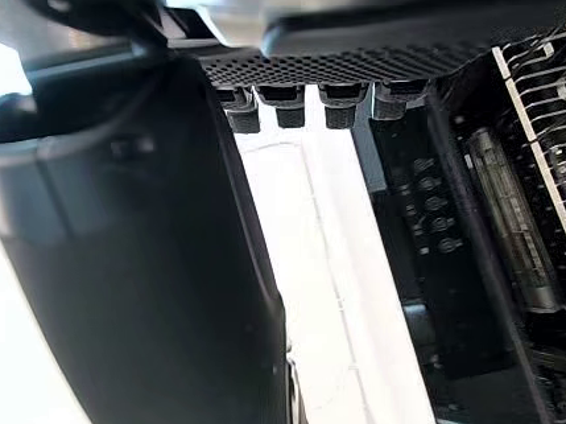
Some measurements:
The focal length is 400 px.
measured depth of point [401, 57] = 75 mm
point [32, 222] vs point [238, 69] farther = point [238, 69]
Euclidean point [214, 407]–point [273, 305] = 20 mm
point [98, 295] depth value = 56 mm
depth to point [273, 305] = 79 mm
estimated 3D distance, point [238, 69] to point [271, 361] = 60 mm
